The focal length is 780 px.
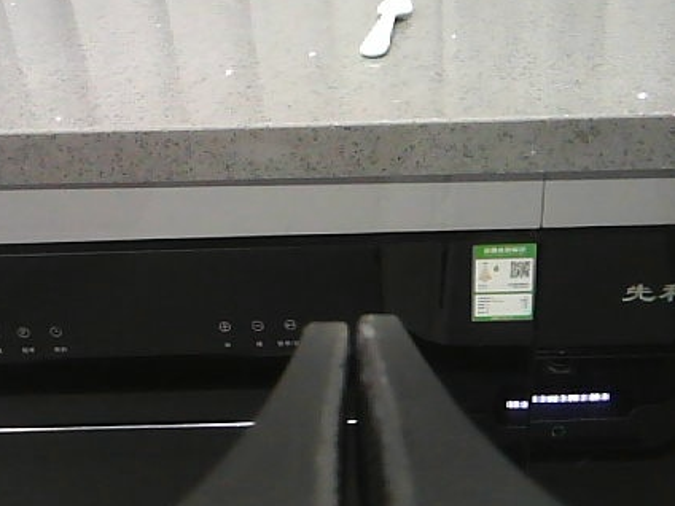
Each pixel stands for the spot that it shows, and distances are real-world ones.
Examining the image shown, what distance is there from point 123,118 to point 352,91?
0.517ft

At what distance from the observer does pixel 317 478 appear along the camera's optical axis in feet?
0.26

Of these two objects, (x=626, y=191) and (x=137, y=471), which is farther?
(x=137, y=471)

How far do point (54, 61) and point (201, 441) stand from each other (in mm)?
330

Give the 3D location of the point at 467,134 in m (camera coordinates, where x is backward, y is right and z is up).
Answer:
(-0.499, 0.082, 0.075)

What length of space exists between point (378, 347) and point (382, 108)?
426 millimetres

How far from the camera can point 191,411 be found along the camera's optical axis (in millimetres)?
630

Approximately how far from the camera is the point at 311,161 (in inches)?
20.29

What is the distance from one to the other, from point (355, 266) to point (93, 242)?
18.5cm

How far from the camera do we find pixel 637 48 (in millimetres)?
605

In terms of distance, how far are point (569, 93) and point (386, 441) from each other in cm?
47.9

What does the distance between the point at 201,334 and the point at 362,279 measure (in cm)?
12.9

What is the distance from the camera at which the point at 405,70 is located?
58.4 centimetres

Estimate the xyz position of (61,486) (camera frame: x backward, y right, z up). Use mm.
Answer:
(-671, -223, -187)

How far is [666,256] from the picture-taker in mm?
556

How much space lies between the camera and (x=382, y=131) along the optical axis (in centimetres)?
50.2

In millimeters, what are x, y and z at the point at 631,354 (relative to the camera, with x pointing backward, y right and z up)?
(-600, 218, -74)

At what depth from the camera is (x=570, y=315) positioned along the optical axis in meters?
0.58

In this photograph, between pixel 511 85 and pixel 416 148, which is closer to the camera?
pixel 416 148

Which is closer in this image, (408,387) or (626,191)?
(408,387)

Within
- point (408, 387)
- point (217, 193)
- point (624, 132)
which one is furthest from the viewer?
point (217, 193)

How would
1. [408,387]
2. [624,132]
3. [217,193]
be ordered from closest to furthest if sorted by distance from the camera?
[408,387] → [624,132] → [217,193]

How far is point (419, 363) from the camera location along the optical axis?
4.13 inches
